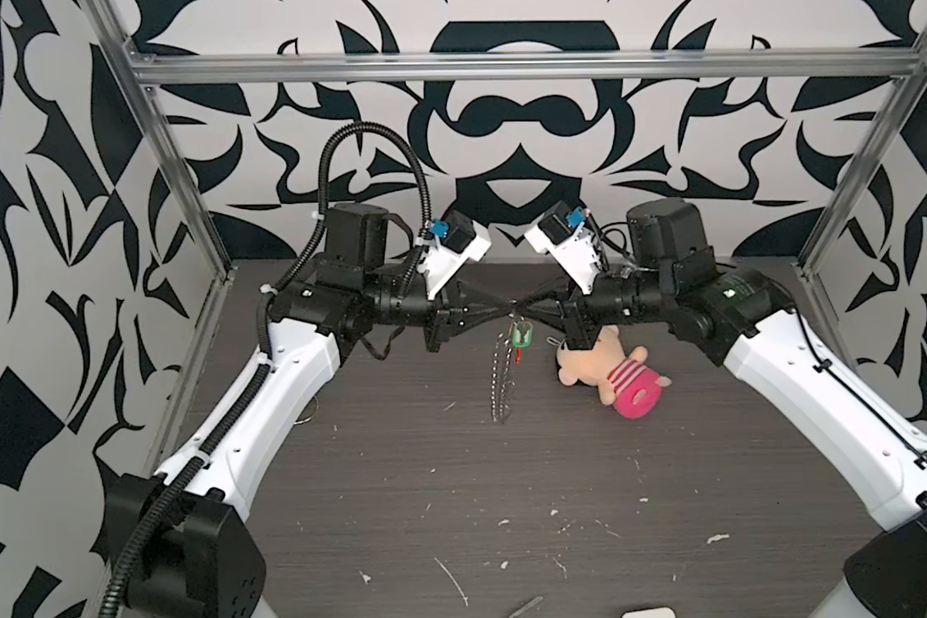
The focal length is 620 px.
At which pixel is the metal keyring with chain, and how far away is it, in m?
(502, 354), 0.791 m
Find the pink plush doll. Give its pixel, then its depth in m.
(624, 383), 0.987 m
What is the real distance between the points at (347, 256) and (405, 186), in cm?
59.1
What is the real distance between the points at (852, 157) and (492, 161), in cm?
64.5
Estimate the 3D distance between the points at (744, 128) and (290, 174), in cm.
80.7
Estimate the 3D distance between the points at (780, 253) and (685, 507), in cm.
63.9
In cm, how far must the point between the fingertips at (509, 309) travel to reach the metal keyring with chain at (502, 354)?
8.1
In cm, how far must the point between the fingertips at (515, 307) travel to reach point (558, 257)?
10.8
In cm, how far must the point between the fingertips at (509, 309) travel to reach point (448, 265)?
10.9
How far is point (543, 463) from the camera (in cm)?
96.7
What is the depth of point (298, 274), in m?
0.636
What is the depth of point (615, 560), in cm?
87.6
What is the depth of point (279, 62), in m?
0.959
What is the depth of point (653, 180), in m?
1.156
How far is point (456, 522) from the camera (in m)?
0.902
